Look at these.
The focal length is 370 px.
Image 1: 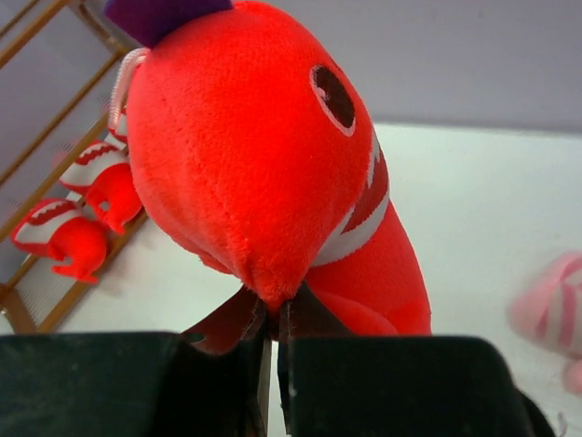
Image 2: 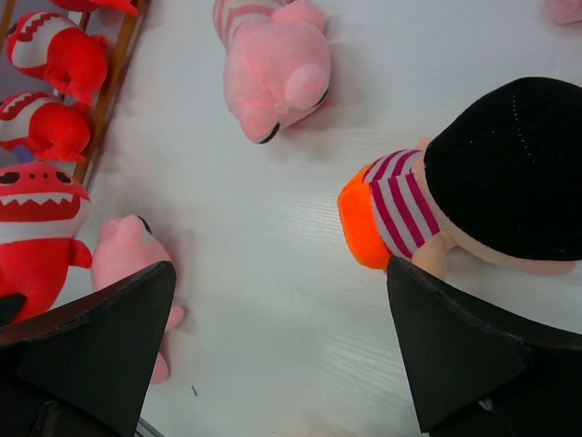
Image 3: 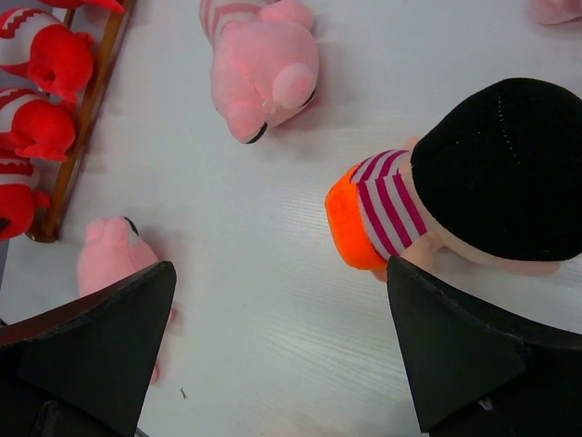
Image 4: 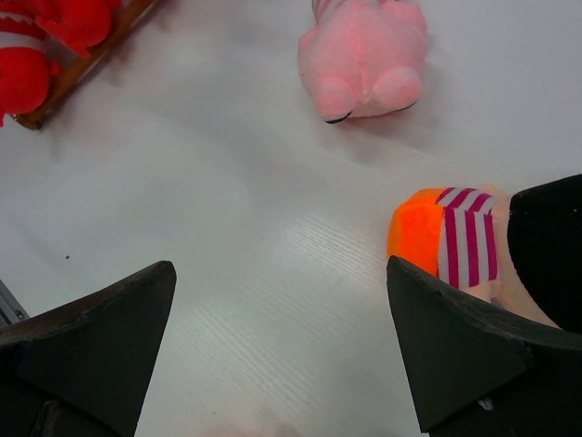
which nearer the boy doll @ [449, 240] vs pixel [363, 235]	the boy doll @ [449, 240]
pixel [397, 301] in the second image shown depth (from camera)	5.4 inches
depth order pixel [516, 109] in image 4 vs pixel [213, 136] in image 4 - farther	pixel [213, 136] in image 4
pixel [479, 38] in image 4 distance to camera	13.6 inches
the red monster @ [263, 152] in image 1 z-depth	3.6 inches
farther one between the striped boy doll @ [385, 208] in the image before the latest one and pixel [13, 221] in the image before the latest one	pixel [13, 221] in the image before the latest one
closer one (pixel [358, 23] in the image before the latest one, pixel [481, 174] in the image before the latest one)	pixel [481, 174] in the image before the latest one
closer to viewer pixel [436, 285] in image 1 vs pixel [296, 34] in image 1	pixel [296, 34] in image 1
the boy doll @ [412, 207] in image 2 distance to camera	8.9 inches
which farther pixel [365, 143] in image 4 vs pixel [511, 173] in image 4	pixel [365, 143] in image 4
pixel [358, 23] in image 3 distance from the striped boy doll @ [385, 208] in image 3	8.3 inches
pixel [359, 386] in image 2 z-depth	12.1 inches
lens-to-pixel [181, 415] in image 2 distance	16.8 inches
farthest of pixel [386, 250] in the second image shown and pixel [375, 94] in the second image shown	pixel [375, 94] in the second image shown
